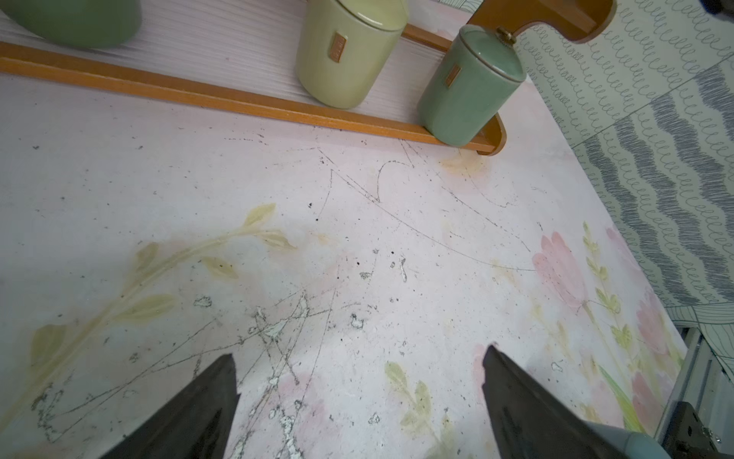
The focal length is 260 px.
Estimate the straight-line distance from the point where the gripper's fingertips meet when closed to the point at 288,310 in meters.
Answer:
0.110

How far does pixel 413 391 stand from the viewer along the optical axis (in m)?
0.211

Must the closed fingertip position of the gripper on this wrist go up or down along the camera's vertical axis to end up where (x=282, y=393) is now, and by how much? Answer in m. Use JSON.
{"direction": "down", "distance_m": 0.055}

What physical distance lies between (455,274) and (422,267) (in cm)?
4.3

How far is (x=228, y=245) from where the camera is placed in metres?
0.188

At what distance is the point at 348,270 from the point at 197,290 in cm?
11.0

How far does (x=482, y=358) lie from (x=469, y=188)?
188mm

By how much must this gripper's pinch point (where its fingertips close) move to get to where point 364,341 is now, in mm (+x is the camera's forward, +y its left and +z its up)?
(112, -2, -39)

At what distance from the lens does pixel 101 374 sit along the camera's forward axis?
0.139 m

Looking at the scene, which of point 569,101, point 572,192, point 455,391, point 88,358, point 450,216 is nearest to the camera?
point 88,358

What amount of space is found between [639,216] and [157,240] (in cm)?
78.6

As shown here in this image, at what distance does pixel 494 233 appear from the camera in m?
0.325

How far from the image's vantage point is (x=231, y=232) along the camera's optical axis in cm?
19.2

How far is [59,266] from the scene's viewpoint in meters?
0.146

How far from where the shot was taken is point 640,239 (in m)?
0.530

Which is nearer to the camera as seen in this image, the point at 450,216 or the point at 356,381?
the point at 356,381

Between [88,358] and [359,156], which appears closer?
[88,358]

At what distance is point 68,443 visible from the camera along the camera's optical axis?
12.7 cm

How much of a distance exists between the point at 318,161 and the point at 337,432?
20.4cm

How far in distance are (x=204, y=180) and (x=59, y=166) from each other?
78 mm

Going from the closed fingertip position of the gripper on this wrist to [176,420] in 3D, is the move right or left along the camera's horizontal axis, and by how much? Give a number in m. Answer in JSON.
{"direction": "left", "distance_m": 0.048}

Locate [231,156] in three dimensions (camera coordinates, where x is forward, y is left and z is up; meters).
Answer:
(0.212, 0.107, 0.051)

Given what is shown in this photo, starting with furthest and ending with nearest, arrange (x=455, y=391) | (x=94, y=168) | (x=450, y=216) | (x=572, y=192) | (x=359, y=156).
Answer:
(x=572, y=192) > (x=450, y=216) > (x=359, y=156) > (x=455, y=391) > (x=94, y=168)

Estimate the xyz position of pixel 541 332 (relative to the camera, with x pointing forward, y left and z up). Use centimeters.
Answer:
(30.0, -20.9, -11.9)

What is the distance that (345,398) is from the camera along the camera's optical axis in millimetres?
187

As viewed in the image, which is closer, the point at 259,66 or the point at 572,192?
the point at 259,66

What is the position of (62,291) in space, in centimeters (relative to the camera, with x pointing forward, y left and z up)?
(14.3, 16.7, -3.6)
